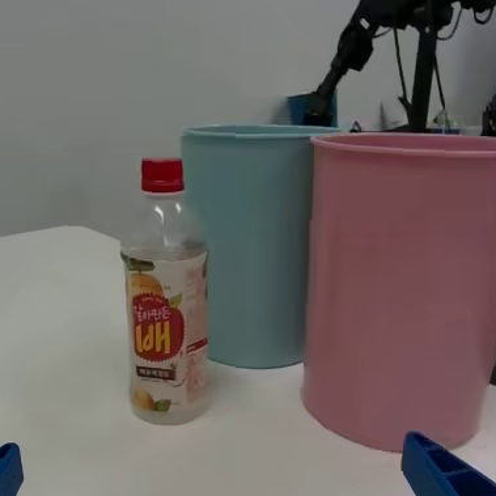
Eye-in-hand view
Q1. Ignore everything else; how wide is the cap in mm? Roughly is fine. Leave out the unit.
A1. 29

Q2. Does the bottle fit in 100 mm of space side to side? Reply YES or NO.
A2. YES.

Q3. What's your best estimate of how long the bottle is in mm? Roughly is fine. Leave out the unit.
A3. 206

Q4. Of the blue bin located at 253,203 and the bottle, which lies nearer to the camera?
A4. bottle

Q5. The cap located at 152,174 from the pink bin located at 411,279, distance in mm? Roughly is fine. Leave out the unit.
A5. 192

